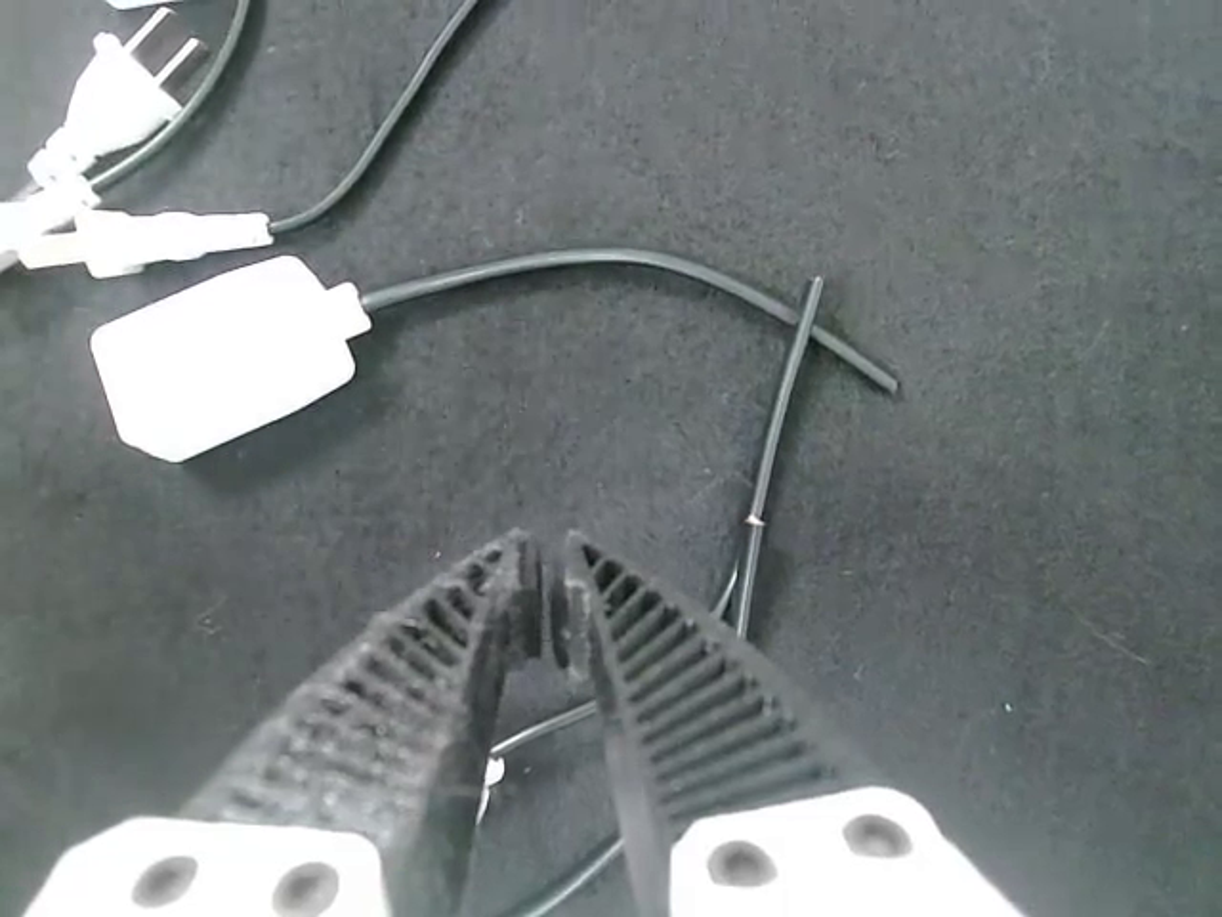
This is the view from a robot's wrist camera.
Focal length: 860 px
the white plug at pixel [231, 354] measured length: 5.7 cm.
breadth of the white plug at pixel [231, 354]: 3.3 cm.
